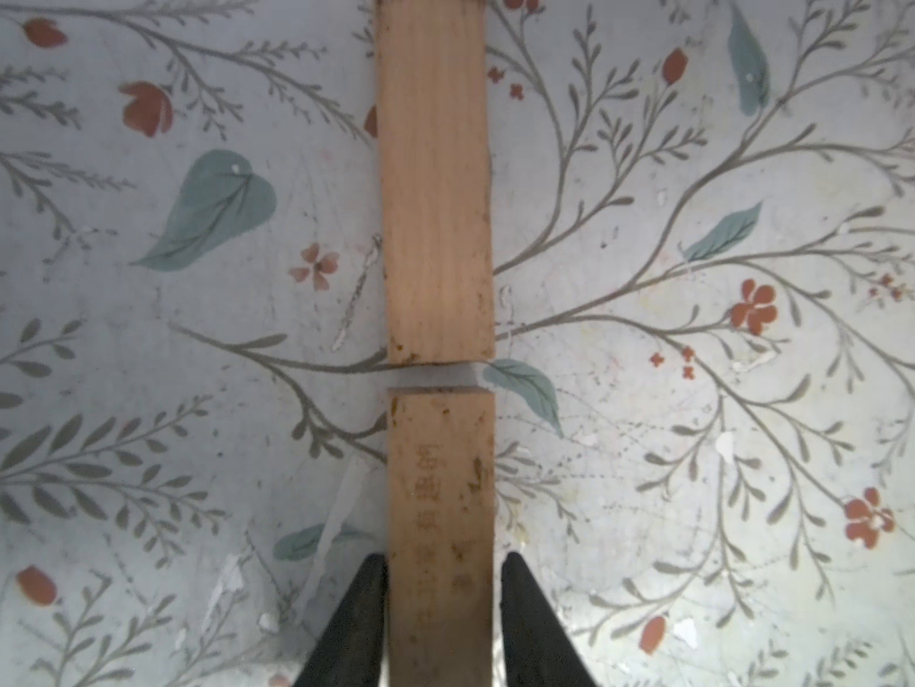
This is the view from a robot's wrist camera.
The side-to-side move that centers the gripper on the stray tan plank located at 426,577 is 0.3 cm to the left.
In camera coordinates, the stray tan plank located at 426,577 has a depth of 8.3 cm.
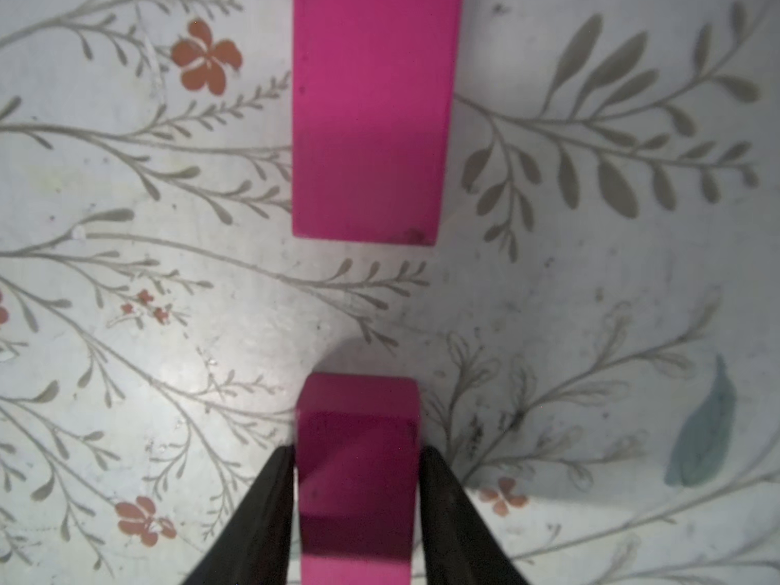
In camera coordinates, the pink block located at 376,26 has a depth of 6.1 cm.
